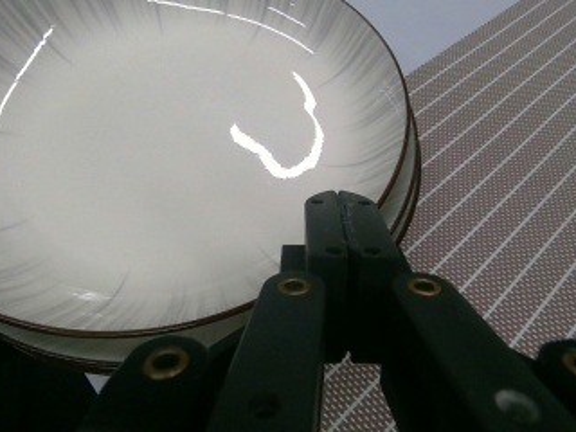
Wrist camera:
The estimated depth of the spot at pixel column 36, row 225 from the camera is 14cm.
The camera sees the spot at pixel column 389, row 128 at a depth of 15cm.
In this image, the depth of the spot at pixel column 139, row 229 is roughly 14cm.
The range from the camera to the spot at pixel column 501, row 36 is 24cm.
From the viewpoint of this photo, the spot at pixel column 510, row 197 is 17cm away.
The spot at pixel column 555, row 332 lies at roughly 14cm from the camera.
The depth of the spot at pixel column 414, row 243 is 16cm.
